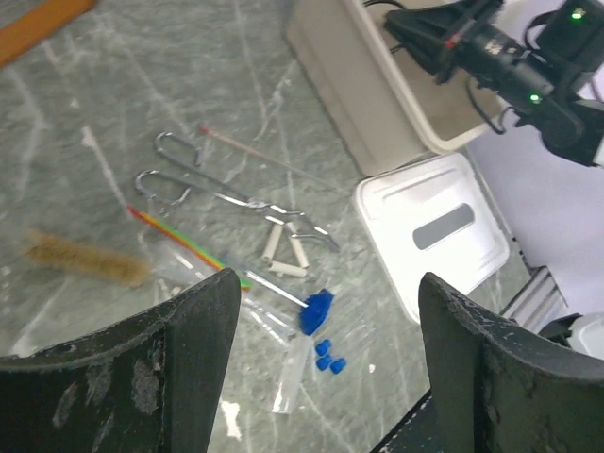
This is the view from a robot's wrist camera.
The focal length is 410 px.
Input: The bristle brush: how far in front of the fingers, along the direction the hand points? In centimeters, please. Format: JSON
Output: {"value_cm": 10.6}
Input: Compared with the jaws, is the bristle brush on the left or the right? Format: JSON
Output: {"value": "left"}
